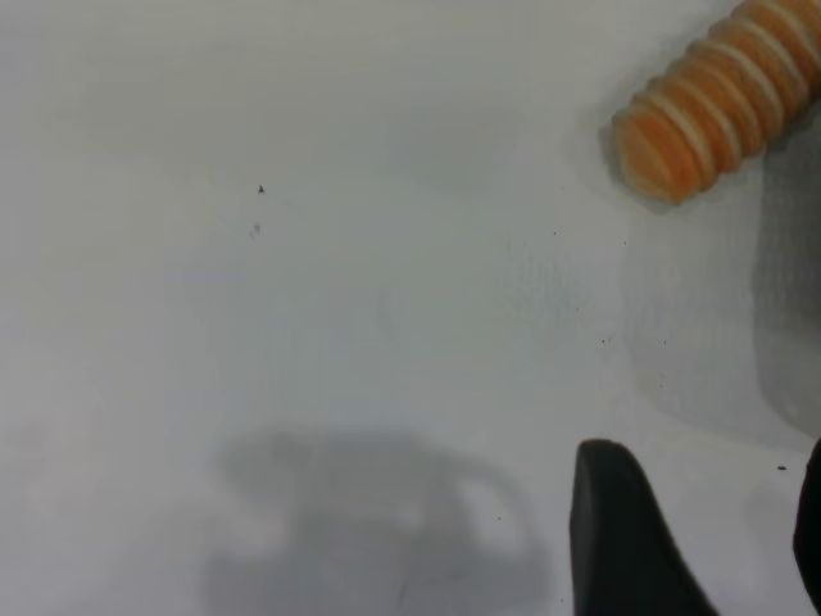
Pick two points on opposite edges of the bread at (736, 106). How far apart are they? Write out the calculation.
True size ≈ 6.0 cm
Opposite edges: (687, 50), (766, 140)
Size in pixels = sqrt((766 - 687)^2 + (140 - 50)^2) = 120 px
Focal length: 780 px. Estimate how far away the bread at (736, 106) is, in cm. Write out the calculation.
Depth = focal length * true size / size in pixels = 780 * 6.0 / 120 = 39.0 cm
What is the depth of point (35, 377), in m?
0.387
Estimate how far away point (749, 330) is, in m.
0.405
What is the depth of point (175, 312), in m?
0.395
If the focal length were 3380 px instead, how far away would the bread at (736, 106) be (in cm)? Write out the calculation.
Depth = focal length * true size / size in pixels = 3380 * 6.0 / 120 = 169.0 cm
